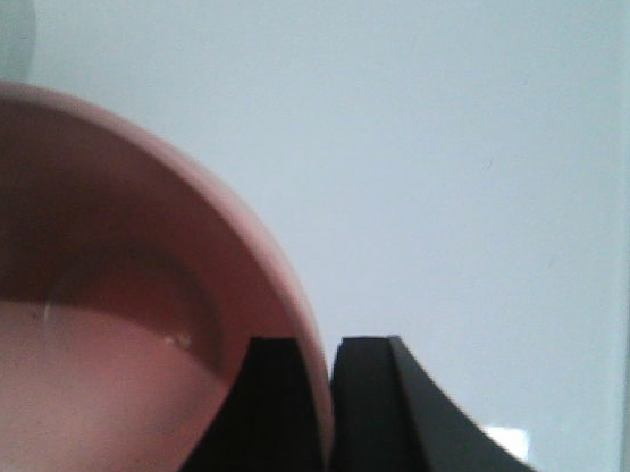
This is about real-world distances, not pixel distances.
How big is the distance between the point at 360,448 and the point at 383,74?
14.64 inches

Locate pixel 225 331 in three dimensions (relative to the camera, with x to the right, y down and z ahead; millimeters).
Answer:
(-26, 28, 162)

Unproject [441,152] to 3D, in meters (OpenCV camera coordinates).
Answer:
(0.099, -0.065, 0.437)

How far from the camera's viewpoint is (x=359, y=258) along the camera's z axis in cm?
40.0

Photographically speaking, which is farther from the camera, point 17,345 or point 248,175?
point 248,175

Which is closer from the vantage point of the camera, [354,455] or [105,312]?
[354,455]

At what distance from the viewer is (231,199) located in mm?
350

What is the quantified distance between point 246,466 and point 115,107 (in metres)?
0.30

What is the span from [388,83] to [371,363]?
1.152ft

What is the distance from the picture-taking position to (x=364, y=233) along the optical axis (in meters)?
0.40

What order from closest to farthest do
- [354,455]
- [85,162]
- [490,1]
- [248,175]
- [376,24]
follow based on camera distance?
1. [354,455]
2. [85,162]
3. [248,175]
4. [376,24]
5. [490,1]

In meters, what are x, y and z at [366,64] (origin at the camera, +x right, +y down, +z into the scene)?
(0.038, -0.127, 0.412)

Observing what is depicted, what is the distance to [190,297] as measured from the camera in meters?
0.16

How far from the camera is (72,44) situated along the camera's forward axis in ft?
1.06

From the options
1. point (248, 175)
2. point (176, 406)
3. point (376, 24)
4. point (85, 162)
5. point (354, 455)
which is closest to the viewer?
point (354, 455)

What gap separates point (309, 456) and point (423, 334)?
1.168ft

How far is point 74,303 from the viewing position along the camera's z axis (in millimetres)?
163

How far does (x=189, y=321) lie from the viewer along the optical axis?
16.4cm

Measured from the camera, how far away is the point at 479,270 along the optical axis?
44.7 centimetres

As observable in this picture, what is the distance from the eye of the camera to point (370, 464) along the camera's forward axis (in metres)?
0.08

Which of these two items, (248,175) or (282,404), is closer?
(282,404)

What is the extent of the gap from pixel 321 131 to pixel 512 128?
180 mm

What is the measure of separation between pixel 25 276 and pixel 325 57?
11.39 inches
